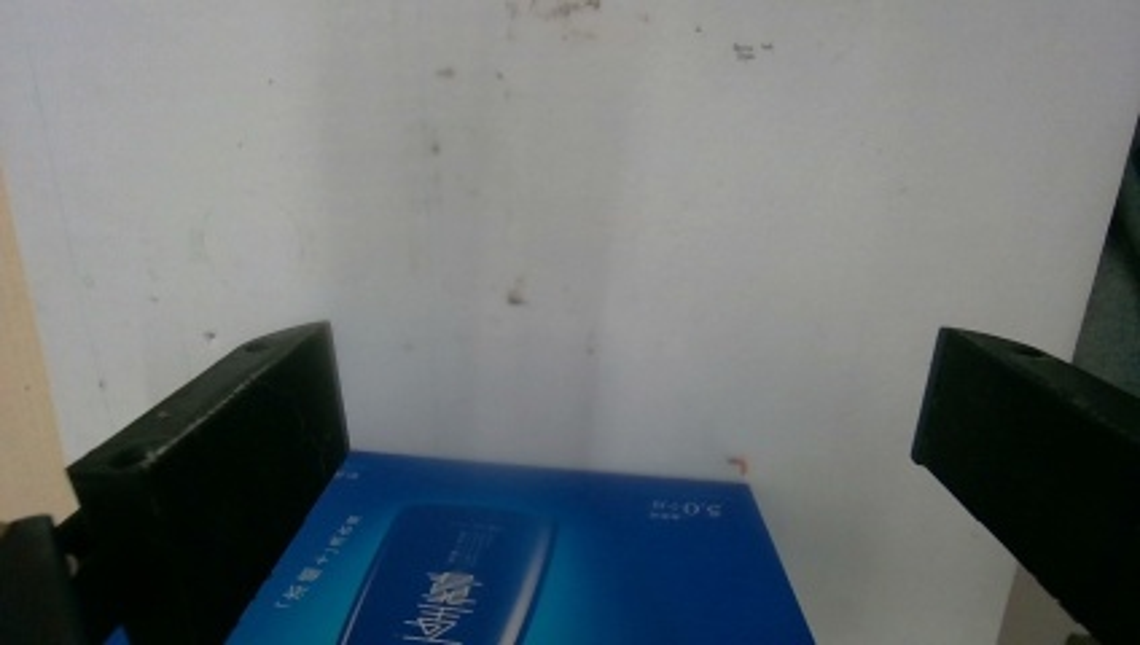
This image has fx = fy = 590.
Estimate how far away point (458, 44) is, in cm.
24.7
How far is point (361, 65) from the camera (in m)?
0.25
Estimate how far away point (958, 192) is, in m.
0.25
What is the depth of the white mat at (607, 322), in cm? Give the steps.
Real size ≈ 49.7 cm
Opposite edges: (38, 322), (1079, 322)
Size in the image = 1079 - 38 = 1041 px
Depth = focal length × real size / size in the image = 590 × 49.7 / 1041 = 28.2 cm
